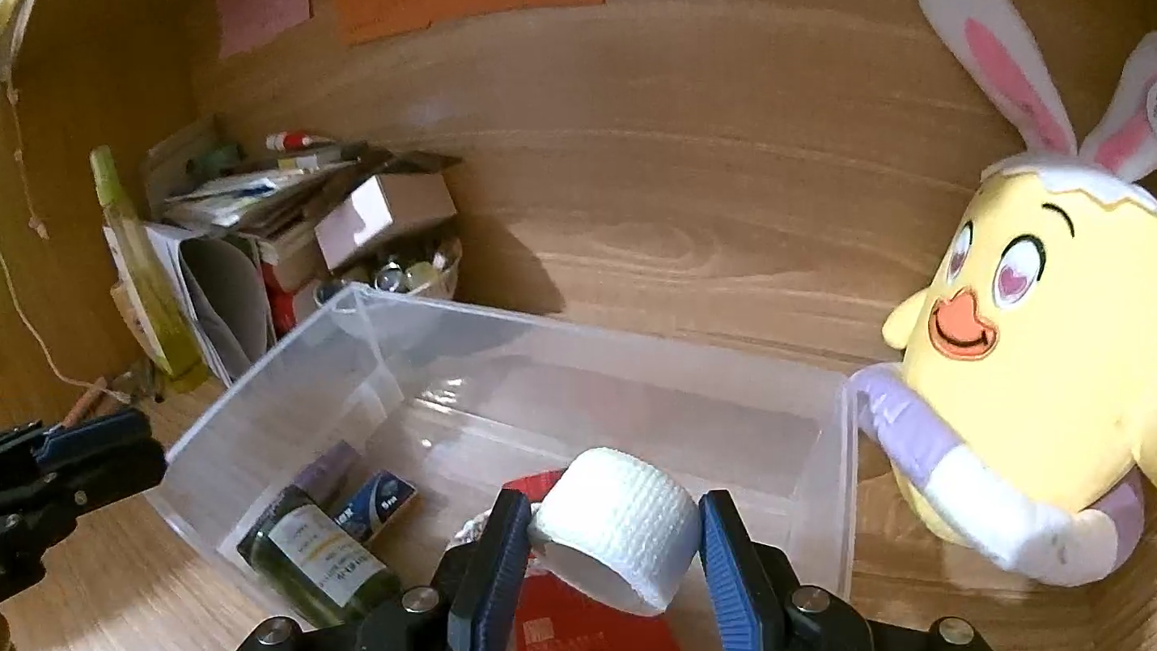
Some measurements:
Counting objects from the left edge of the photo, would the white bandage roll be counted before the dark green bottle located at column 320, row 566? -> no
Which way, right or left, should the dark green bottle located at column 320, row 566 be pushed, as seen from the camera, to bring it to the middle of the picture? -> right
